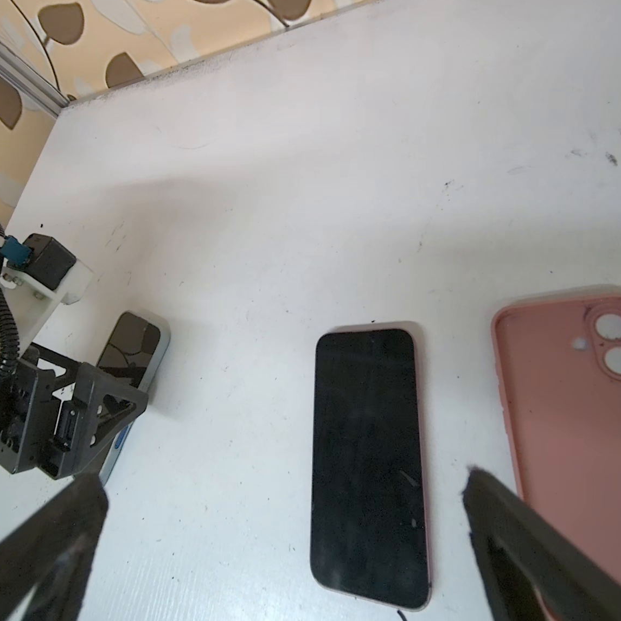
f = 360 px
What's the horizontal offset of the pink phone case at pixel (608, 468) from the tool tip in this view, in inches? 6.4 to the right
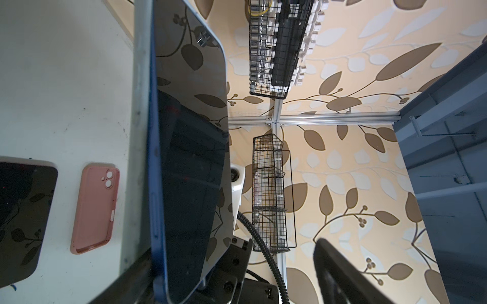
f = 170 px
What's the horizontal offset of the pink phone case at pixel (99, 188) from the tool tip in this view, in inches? 11.6 to the left
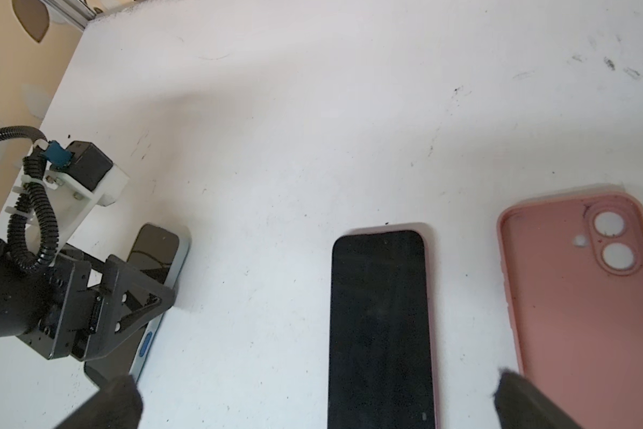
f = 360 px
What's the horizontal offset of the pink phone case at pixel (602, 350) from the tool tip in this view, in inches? 6.0 to the right
